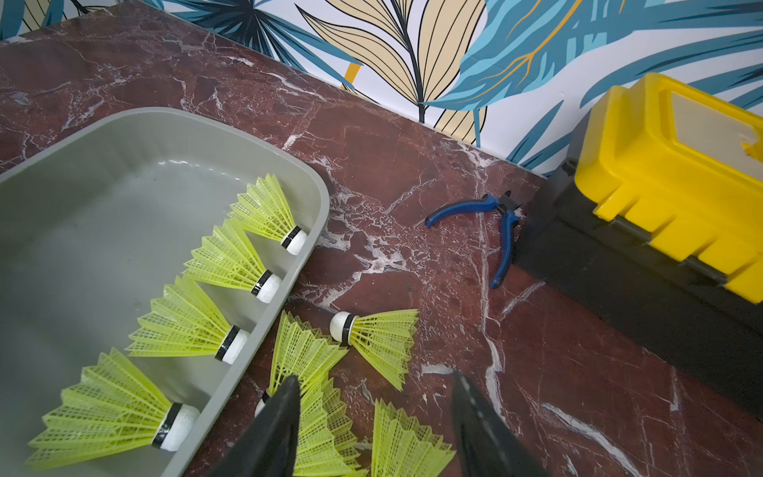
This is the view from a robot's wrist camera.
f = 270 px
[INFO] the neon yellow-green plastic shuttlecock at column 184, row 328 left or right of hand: Left.
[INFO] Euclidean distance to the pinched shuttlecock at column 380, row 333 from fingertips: 5.2 inches.
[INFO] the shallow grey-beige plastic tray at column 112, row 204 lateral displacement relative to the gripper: 11.3 inches to the left.
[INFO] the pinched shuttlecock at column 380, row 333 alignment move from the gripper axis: 0.1 inches to the right; 3.2 inches down.
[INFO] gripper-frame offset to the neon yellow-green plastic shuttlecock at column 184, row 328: 5.8 inches to the left; 2.5 inches down; 3.5 inches forward.
